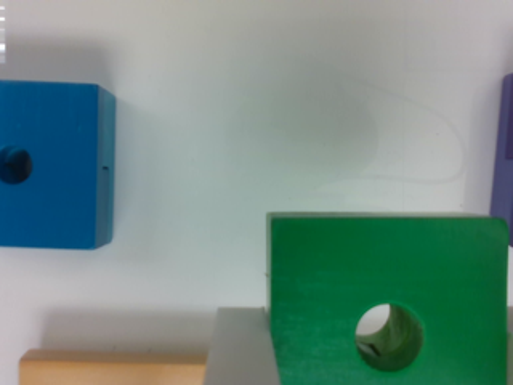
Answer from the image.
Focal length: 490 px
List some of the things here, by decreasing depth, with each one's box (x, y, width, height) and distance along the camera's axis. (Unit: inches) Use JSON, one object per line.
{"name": "orange wooden block", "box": [19, 350, 188, 35], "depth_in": 8.6}
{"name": "blue block", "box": [0, 82, 115, 167], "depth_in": 8.1}

